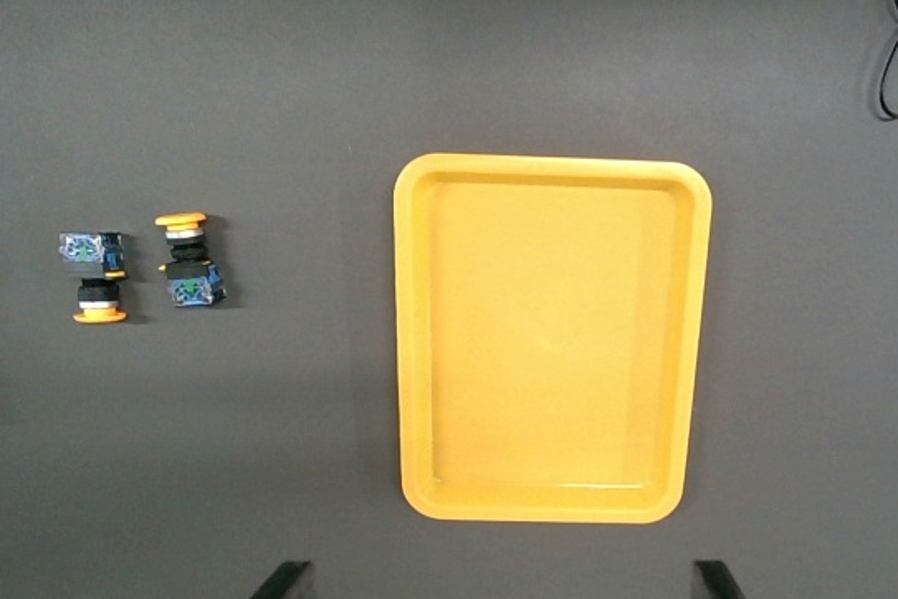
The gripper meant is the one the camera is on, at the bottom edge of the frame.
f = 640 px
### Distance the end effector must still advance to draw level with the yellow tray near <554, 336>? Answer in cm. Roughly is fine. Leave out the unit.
43

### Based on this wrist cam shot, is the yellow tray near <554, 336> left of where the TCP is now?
no

